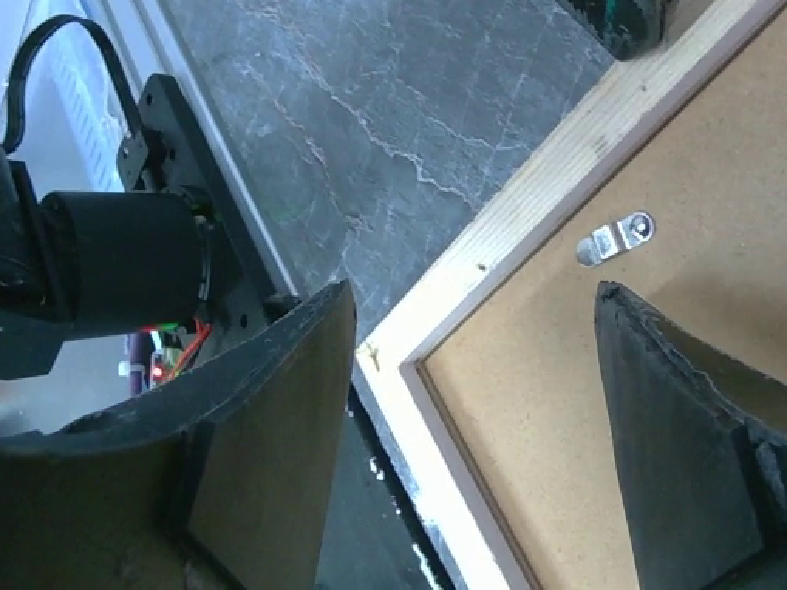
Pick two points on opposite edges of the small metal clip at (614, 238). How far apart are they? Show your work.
Actual size: about 2.2 cm
Edge pixels: (577, 256), (653, 221)
Apparent size = sqrt((653 - 577)^2 + (256 - 221)^2) = 84 px
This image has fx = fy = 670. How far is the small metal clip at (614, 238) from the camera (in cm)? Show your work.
Depth = focal length * actual size / apparent size = 670 * 2.2 / 84 = 17.5 cm
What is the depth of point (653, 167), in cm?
16.1
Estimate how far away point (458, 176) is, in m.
0.217
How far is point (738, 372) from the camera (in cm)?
9.2
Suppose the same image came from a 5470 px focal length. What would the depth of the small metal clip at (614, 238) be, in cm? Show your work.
Depth = focal length * actual size / apparent size = 5470 * 2.2 / 84 = 143.3 cm
